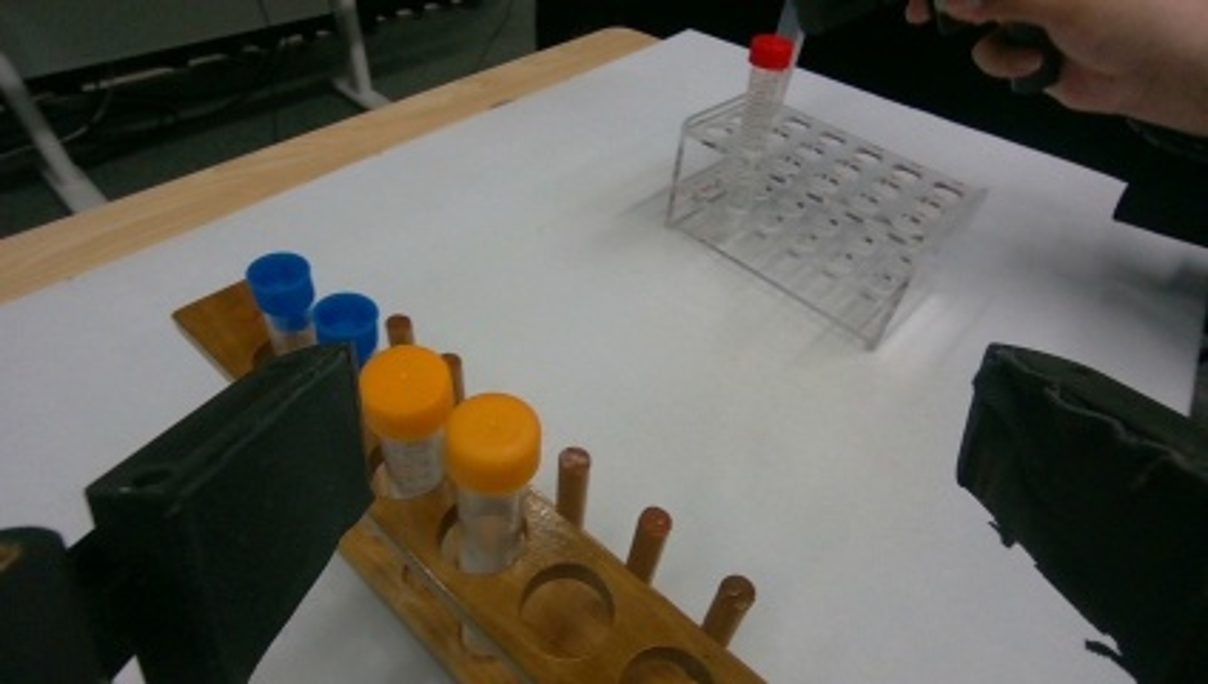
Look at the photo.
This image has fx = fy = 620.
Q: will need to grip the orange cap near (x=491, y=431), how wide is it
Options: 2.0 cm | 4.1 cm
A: 2.0 cm
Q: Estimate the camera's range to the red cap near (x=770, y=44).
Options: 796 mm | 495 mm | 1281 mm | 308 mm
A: 308 mm
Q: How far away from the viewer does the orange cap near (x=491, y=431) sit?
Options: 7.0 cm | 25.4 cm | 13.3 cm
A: 13.3 cm
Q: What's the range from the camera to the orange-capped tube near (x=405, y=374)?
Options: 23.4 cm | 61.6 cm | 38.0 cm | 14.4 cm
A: 14.4 cm
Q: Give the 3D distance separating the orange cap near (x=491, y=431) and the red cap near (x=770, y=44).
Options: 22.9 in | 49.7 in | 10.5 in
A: 10.5 in
